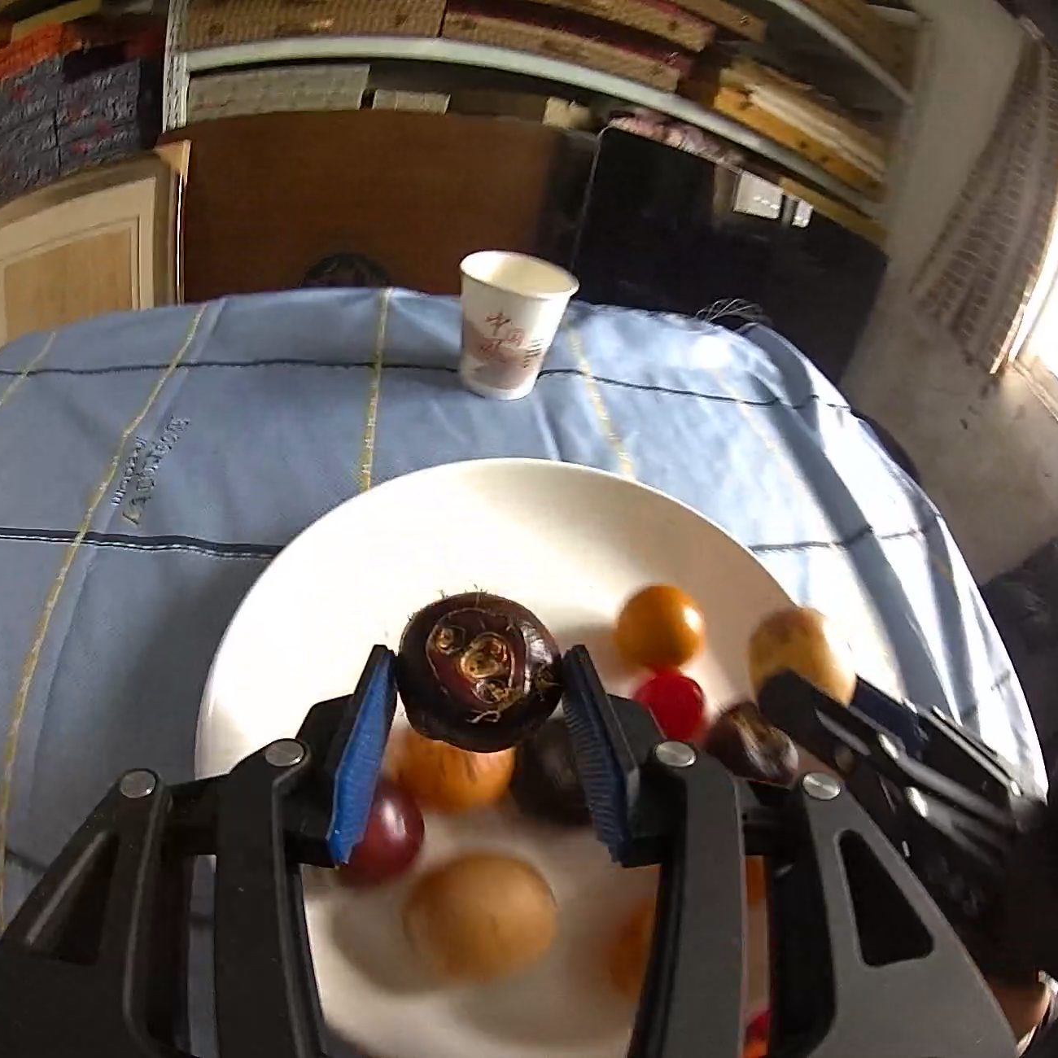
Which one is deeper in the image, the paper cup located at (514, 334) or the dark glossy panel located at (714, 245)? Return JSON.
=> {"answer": "dark glossy panel"}
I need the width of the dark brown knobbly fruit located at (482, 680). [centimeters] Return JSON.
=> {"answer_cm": 3.9}
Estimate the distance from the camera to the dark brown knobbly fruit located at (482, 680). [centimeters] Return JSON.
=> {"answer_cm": 10.9}
